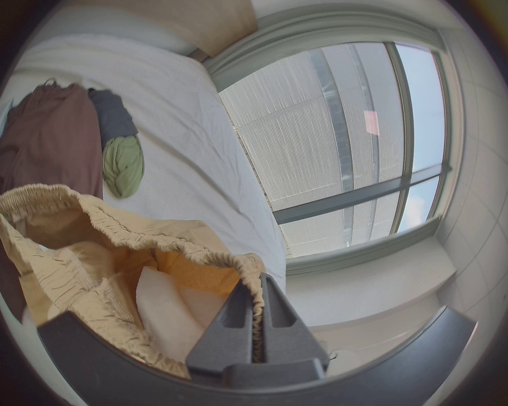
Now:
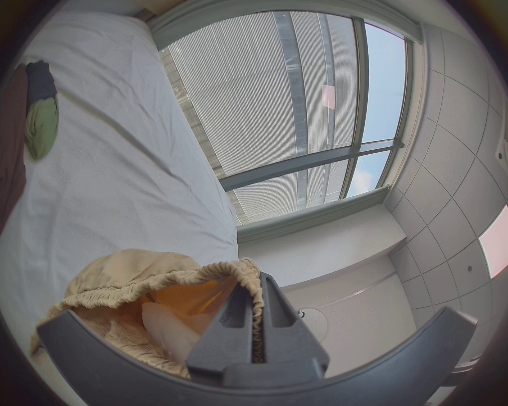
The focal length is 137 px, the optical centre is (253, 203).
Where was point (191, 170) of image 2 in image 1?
[253, 207]
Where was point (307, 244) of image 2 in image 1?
[355, 281]
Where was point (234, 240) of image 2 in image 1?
[283, 273]
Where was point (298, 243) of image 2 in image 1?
[345, 280]
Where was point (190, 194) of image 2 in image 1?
[252, 230]
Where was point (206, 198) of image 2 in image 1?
[264, 233]
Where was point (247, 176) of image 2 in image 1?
[300, 211]
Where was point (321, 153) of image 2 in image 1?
[372, 187]
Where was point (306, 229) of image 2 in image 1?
[355, 265]
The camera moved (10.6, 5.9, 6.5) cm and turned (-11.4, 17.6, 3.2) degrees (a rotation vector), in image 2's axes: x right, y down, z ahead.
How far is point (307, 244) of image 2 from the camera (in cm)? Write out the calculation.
Match in image 1: (355, 281)
Lens distortion: too large to triangulate
Depth by eye ~ 196.6 cm
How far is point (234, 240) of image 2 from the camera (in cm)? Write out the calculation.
Match in image 1: (283, 273)
Lens distortion: too large to triangulate
Depth by eye ~ 132.0 cm
